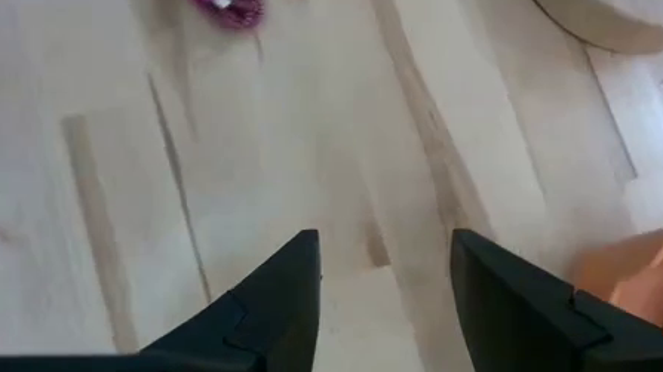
Work out how far the spot at pixel (x=79, y=228) is from the camera's viewpoint. Measure in millimetres.
Answer:
224 millimetres
Camera distance of the spot at pixel (x=242, y=88) in millimetres?
Answer:
239 millimetres
the depth at the spot at pixel (x=405, y=162) in millimetres?
Answer:
243 millimetres
Depth estimate for the spot at pixel (x=82, y=11), please. Measure in millimetres.
Answer:
236 millimetres
